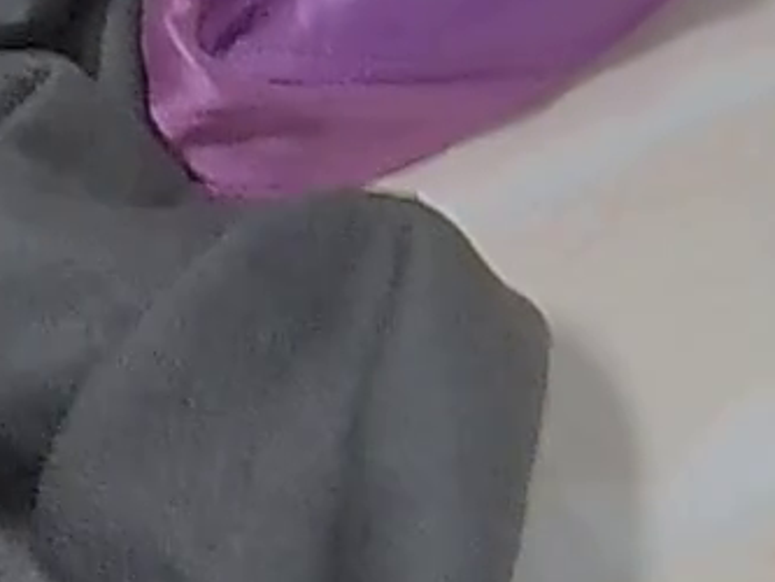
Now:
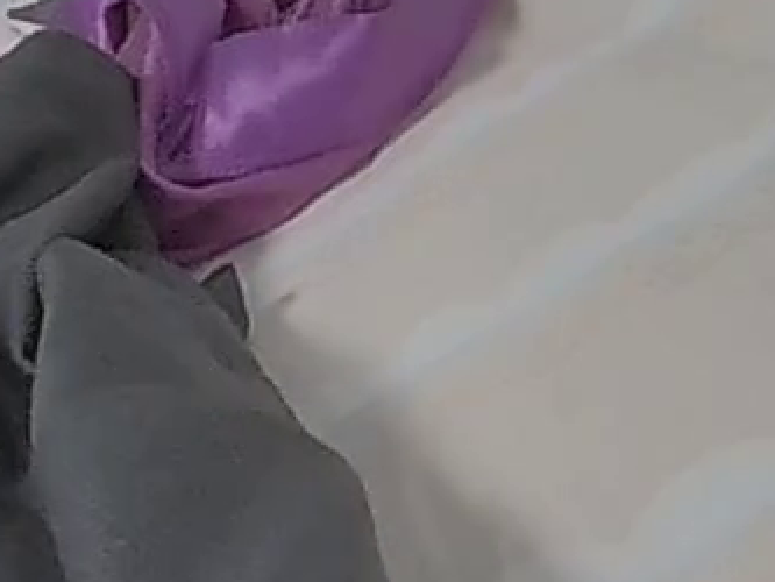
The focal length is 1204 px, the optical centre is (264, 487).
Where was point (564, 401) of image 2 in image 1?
out of view
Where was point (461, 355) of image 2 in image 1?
out of view
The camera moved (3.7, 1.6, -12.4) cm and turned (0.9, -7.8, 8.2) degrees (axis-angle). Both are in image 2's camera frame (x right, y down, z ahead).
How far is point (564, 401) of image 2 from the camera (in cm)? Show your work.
In image 1: out of view, so can't triangulate
Depth by eye ≈ 20.2 cm
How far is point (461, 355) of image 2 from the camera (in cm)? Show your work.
In image 1: out of view, so can't triangulate
Depth by eye ≈ 22.9 cm
